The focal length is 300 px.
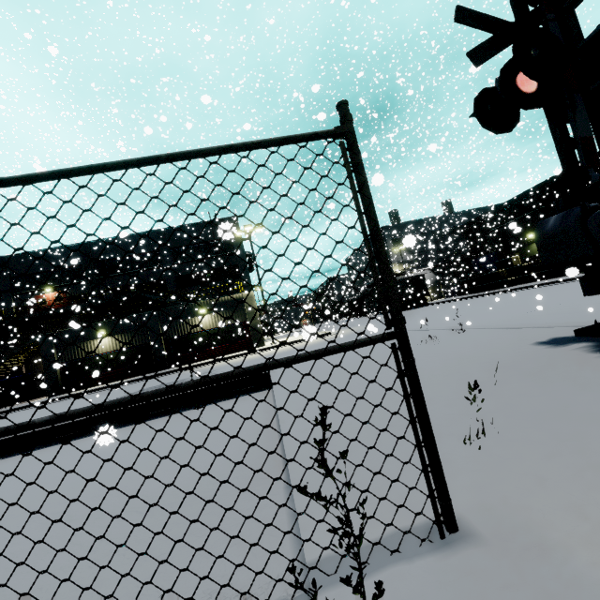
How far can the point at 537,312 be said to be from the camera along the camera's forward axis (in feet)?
31.2

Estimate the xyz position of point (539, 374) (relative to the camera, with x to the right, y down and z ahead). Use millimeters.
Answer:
(2458, 765, 3078)

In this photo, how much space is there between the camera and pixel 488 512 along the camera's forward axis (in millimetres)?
1420

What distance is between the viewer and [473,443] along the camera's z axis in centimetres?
203

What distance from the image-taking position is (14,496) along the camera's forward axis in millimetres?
4547

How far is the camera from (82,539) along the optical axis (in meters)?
2.32

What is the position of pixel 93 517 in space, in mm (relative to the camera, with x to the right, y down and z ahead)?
(-1989, 2088, 2887)

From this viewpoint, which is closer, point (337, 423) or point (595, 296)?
point (337, 423)

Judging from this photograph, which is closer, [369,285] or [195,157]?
[195,157]

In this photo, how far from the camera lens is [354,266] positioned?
73.4m

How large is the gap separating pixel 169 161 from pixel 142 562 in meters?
2.31

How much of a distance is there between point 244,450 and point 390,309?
3.64 meters

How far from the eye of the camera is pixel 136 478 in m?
4.08

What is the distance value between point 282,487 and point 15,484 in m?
5.68

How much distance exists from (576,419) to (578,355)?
188cm

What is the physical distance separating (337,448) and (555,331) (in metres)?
4.68

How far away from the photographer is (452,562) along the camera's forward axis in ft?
3.92

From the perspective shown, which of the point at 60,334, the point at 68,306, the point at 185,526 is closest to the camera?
the point at 185,526

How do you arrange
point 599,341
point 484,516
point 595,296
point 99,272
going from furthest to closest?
point 99,272
point 595,296
point 599,341
point 484,516

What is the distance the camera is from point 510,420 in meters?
2.27

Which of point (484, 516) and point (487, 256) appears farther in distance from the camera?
point (487, 256)

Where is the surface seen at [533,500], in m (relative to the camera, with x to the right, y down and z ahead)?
(1.10, 0.94, 1.41)

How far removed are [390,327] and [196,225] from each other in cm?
3591
